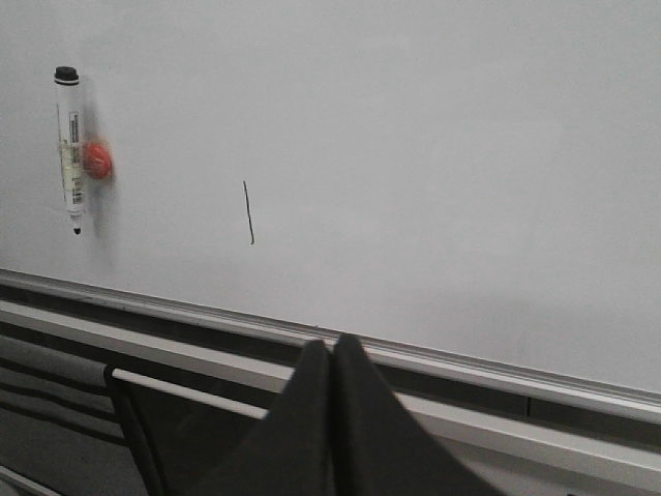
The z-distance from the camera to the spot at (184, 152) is 36 centimetres.
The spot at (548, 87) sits 25 centimetres from the camera.
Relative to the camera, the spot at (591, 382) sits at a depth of 30 centimetres.
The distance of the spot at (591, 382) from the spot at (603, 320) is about 4 centimetres.
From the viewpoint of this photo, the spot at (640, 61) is 23 centimetres away.
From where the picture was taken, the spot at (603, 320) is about 29 centimetres away.
